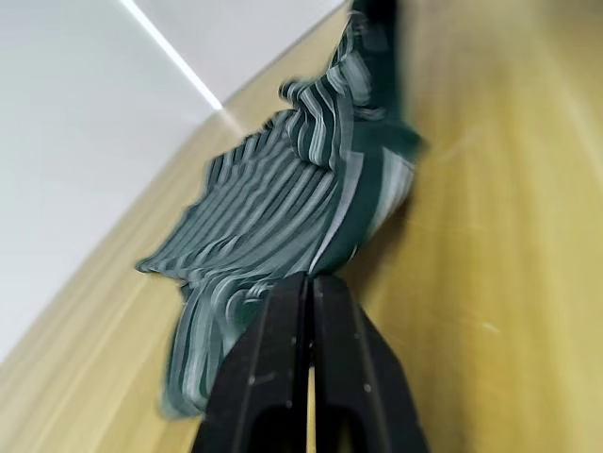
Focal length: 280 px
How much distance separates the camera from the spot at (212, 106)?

In this image, the depth of the spot at (212, 106) is roughly 957 millimetres.

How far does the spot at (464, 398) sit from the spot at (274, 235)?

Taking depth into account, the spot at (274, 235) and the spot at (464, 398) are 144 millimetres apart.

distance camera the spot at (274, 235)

The distance between the lens and the spot at (274, 235) is 203 millimetres.

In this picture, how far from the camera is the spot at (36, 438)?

The z-distance from the camera to the spot at (36, 438) is 271 millimetres.

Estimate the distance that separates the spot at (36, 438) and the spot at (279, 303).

Straight-line distance, the spot at (36, 438) to the spot at (279, 303): 364 millimetres.

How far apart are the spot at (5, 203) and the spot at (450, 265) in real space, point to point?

The distance separating the spot at (5, 203) and the spot at (450, 265) is roughly 789 millimetres.

